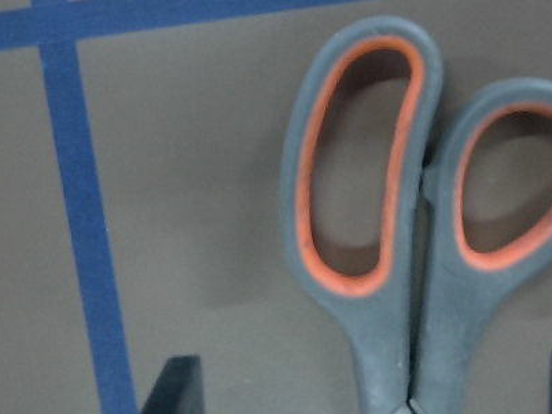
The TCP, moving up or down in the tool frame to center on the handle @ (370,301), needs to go 1.9cm up.
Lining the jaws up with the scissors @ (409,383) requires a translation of 1.0cm right and 0.4cm down.
